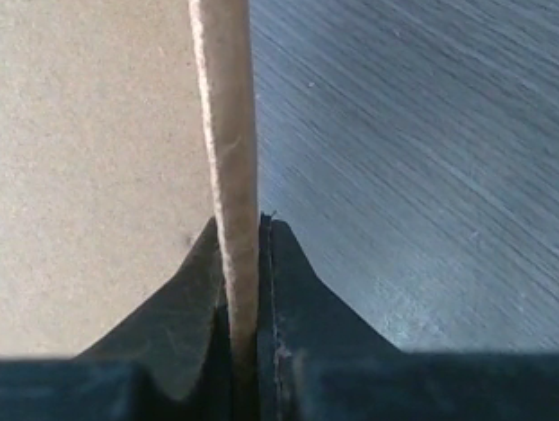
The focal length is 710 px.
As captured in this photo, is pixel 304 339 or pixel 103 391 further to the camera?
pixel 304 339

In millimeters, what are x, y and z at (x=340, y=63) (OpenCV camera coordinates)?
(21, -50, 240)

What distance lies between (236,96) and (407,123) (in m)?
0.150

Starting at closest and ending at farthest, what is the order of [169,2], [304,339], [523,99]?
1. [304,339]
2. [169,2]
3. [523,99]

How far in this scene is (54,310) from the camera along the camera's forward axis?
164 mm

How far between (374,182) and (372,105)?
2.7 cm

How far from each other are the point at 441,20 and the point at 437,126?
3.2 centimetres

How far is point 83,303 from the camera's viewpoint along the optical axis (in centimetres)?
16.2

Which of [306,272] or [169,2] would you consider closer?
[306,272]

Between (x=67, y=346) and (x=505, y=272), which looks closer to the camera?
(x=67, y=346)

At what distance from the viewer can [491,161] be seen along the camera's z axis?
0.204 meters

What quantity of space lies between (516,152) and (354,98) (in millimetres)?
62

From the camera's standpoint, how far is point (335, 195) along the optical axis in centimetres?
26.0

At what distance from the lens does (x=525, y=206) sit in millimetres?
199

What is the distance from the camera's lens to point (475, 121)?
0.670ft

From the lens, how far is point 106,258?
15.6cm

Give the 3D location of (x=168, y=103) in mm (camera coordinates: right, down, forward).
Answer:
(-22, -21, 139)

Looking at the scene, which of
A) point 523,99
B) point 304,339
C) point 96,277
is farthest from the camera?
point 523,99

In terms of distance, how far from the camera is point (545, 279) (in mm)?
201

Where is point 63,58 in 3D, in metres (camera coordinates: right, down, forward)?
(-0.043, -0.030, 0.136)

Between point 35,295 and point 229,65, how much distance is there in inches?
4.09

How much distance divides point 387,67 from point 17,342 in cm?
13.6

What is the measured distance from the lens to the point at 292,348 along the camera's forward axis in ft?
0.267
